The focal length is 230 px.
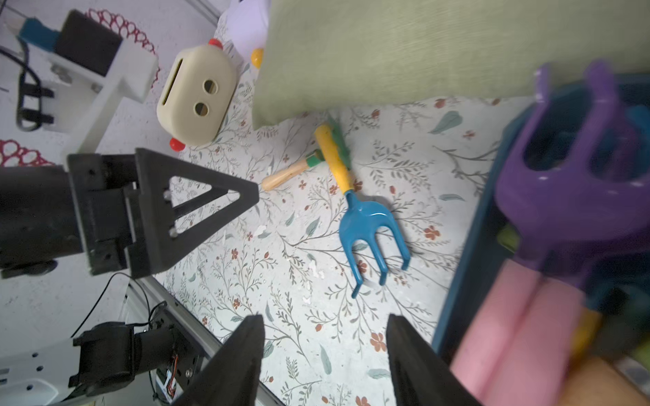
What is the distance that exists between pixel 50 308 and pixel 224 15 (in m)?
0.827

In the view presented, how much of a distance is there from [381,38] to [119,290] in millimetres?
840

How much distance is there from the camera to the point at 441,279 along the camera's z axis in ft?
0.759

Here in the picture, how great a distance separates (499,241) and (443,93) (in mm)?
133

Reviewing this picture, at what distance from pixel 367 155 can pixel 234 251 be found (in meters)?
0.286

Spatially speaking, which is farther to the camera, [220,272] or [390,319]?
[220,272]

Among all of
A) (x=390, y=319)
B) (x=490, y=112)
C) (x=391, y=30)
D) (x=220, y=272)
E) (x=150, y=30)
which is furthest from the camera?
(x=150, y=30)

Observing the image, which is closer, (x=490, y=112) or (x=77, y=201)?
(x=77, y=201)

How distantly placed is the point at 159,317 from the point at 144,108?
506mm

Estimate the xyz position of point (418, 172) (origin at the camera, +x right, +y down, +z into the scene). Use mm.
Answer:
(106, -33, 264)

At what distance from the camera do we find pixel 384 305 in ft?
0.843

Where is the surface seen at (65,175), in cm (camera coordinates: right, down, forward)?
(-14.8, -1.5, 13.1)

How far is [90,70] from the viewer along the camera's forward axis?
13.8cm

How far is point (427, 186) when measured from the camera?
0.837ft

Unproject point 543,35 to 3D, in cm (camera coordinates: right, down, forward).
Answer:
(14.1, -10.1, 14.7)

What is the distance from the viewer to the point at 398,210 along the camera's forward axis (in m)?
0.269

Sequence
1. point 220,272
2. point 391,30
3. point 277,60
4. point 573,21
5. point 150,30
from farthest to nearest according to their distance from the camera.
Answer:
1. point 150,30
2. point 220,272
3. point 277,60
4. point 391,30
5. point 573,21

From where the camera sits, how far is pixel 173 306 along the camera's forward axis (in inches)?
19.39

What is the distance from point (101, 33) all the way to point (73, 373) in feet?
1.330

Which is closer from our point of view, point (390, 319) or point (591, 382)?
point (390, 319)

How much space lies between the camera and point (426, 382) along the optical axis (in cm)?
6.4

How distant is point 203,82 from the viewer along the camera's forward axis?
1.554 ft

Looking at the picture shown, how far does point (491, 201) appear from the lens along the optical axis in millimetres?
170
